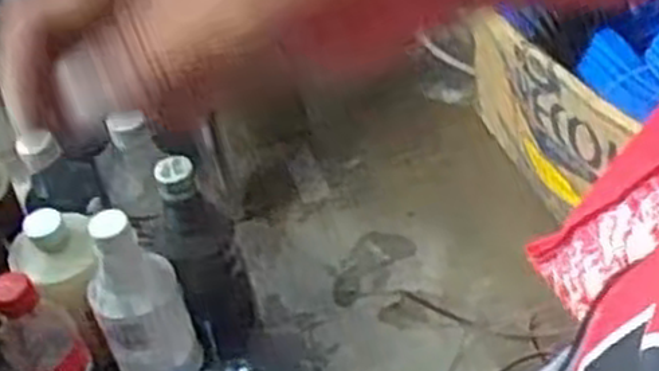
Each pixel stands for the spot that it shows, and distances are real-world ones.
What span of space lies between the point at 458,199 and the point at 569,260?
0.360 meters

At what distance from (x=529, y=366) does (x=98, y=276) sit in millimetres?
350

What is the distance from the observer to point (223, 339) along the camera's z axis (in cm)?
86.4

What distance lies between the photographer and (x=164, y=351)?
838 millimetres

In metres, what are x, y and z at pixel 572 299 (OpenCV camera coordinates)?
(0.147, 0.069, 0.620)

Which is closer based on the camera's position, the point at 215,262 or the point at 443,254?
the point at 215,262

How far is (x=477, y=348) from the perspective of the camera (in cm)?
87.3

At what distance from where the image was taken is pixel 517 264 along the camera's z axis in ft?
3.005

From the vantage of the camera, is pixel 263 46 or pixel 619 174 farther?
pixel 619 174

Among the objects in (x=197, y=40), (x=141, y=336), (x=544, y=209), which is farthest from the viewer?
(x=544, y=209)

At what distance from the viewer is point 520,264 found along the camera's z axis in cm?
91.4

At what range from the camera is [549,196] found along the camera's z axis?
0.913 m

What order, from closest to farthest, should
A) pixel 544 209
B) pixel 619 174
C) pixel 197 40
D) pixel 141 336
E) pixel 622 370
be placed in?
1. pixel 622 370
2. pixel 197 40
3. pixel 619 174
4. pixel 141 336
5. pixel 544 209

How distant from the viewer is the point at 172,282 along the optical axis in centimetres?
81.6

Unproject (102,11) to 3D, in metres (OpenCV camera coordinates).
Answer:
(-0.063, -0.048, 0.291)

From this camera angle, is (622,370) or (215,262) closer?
(622,370)

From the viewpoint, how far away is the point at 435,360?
0.873 meters

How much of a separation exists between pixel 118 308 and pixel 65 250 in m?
0.066

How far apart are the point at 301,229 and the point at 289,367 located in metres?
0.160

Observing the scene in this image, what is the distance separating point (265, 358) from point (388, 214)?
196 millimetres

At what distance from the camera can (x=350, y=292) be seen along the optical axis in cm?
92.7

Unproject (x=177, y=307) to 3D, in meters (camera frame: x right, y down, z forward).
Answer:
(-0.118, 0.095, 0.821)

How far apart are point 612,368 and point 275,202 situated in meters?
0.774
